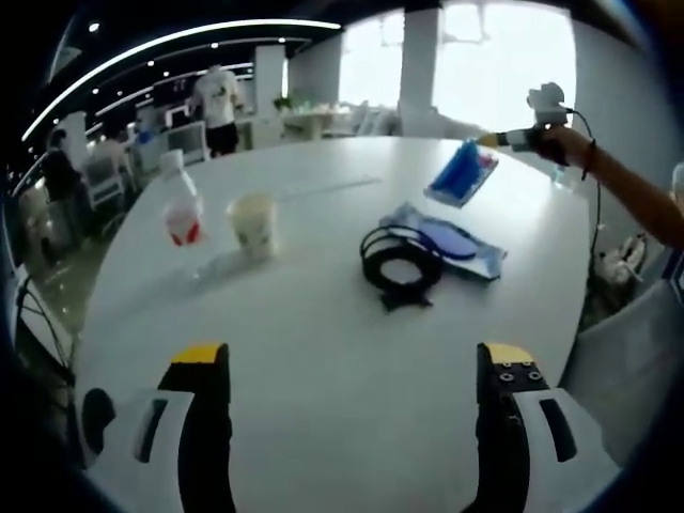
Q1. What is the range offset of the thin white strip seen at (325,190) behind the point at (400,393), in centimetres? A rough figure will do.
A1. 33

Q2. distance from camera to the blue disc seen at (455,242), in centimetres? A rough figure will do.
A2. 35

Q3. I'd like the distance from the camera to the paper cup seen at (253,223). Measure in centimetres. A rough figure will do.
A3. 26

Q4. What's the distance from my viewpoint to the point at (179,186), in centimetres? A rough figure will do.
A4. 20

